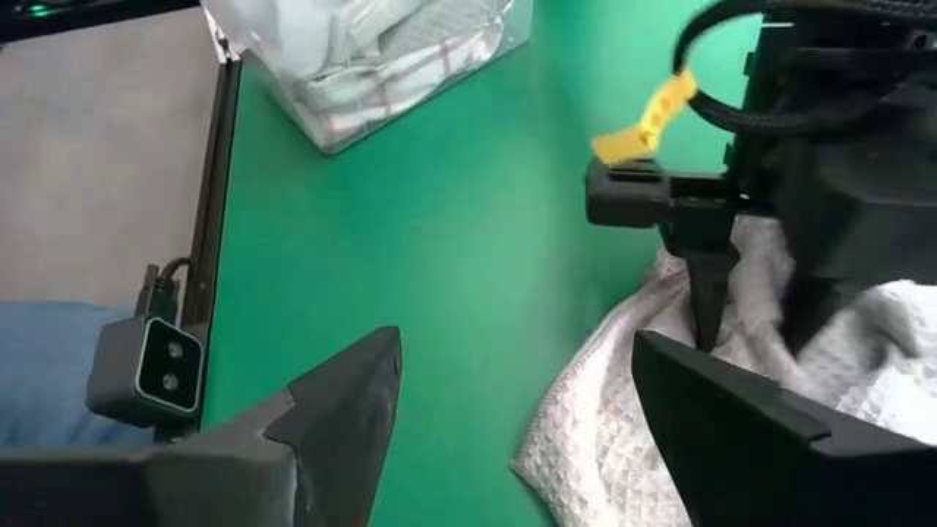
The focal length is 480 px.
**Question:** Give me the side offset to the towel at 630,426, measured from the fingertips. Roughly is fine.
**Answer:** Right 3 inches.

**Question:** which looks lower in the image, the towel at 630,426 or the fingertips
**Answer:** The towel at 630,426.

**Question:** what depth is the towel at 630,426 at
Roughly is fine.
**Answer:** 10 inches.

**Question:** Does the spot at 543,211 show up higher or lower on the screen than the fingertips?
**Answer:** Higher.

